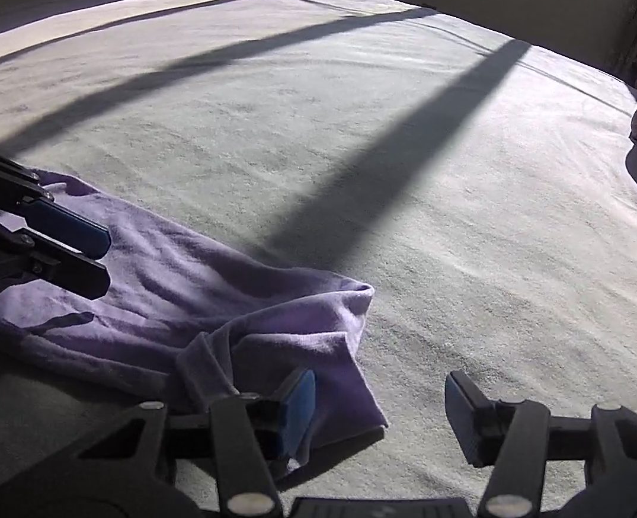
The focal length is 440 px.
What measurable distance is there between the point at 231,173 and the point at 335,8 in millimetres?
829

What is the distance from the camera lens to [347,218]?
0.28 meters

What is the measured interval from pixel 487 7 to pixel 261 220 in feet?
7.39

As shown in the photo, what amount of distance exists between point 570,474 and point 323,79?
470 millimetres

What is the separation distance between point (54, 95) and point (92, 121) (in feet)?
0.37

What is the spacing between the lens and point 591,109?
617 millimetres

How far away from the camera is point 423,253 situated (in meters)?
0.26

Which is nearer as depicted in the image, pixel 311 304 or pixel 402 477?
pixel 402 477

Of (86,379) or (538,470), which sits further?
(86,379)

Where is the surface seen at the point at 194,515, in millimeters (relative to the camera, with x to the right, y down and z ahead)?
(-19, 35, 53)

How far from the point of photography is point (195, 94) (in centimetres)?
42.3

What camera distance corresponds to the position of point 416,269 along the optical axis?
0.824 feet

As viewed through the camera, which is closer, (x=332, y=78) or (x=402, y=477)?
(x=402, y=477)

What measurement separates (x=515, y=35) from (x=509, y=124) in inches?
74.90

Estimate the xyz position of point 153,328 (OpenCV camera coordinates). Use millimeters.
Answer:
(-79, 32, 198)

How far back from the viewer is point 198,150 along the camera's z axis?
0.34 m

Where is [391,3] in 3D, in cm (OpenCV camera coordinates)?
(19.4, -76.9, 115.4)

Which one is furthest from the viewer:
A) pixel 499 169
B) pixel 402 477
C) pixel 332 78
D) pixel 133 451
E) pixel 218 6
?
pixel 218 6

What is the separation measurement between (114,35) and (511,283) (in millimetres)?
697

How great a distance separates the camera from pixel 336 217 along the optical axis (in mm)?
284

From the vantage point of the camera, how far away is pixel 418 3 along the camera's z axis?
208.8 centimetres

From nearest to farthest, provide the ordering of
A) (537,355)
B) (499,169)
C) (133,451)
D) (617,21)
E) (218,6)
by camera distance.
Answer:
1. (133,451)
2. (537,355)
3. (499,169)
4. (218,6)
5. (617,21)

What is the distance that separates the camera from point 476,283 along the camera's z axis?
0.25 metres
